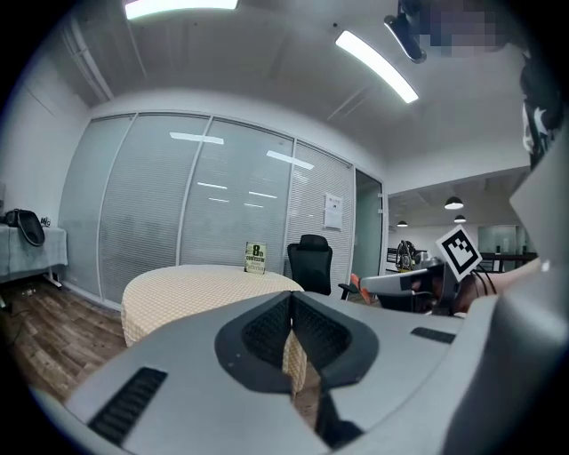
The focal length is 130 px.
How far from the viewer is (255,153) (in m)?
1.41

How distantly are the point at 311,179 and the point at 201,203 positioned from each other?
4.347ft

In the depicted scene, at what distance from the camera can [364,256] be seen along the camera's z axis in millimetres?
2422

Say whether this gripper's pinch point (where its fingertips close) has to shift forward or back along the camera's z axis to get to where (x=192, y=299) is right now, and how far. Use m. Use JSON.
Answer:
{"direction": "forward", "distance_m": 0.363}

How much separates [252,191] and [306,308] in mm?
1426

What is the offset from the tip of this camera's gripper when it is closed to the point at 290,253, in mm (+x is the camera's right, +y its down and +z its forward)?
(28, 217, 1246)

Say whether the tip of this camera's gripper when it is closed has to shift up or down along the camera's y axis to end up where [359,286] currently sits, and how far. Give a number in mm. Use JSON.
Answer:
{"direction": "down", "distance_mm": 41}

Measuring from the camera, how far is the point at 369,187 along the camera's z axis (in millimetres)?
2486

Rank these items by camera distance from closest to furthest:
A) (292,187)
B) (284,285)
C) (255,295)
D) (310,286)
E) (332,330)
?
(332,330) → (255,295) → (284,285) → (310,286) → (292,187)

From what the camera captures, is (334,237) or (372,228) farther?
(372,228)

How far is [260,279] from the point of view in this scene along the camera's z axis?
35.64 inches

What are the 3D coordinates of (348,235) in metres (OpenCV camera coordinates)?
(0.927, 0.114, 1.894)

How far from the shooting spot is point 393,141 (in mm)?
2193

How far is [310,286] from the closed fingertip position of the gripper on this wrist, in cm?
133.2

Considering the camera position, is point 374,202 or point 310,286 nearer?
point 310,286

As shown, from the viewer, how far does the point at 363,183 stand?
95.95 inches

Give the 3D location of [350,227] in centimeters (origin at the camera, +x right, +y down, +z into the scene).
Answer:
(96.6, -0.5, 191.6)

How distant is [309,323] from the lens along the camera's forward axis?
0.08 meters

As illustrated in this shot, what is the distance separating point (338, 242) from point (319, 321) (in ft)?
6.18

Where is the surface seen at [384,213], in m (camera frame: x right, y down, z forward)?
(1.929, -0.271, 2.306)

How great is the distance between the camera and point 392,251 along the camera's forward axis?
223.2cm

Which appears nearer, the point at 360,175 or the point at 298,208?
the point at 298,208

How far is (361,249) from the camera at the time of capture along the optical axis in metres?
2.48

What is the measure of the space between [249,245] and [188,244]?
0.64 metres

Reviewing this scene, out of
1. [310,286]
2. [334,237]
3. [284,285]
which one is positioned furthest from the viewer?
[334,237]

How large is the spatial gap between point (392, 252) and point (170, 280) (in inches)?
126.39

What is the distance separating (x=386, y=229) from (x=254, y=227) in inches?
96.68
